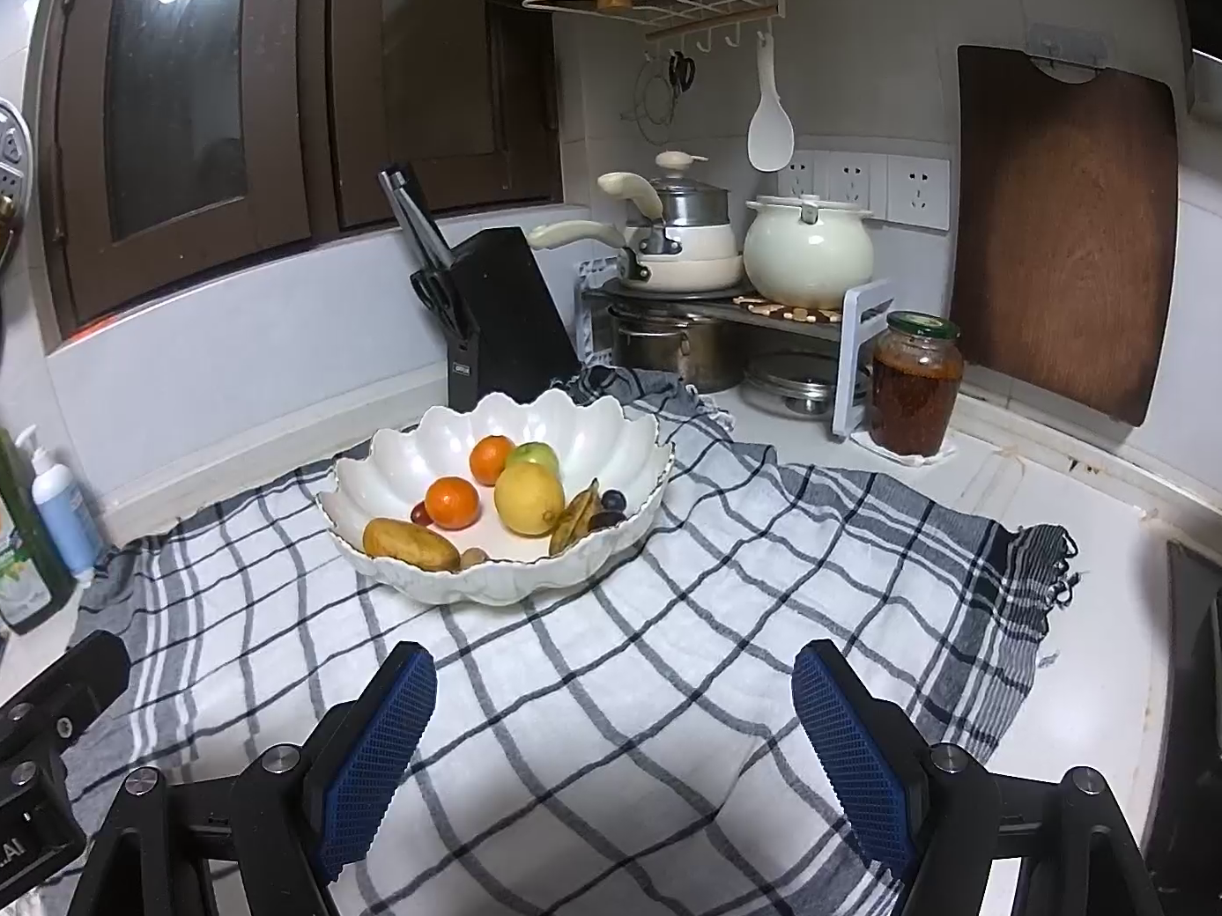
Using the small orange at <451, 498> as the anchor, which vertical direction in the image is the black knife block at <514, 351>? Answer up or down.
Up.
To be placed on the yellow round fruit at <529, 498>, does the black knife block at <514, 351> have to go down or up in the frame?
Down.
width of the yellow round fruit at <529, 498> less than 9.3 cm?
Yes.
which direction in depth does the yellow round fruit at <529, 498> travel to get to the black knife block at <514, 351>: farther from the camera or closer to it?
Farther.
Tell me whether the small orange at <451, 498> has to head closer to the camera or farther from the camera to reach the black knife block at <514, 351>.
Farther.
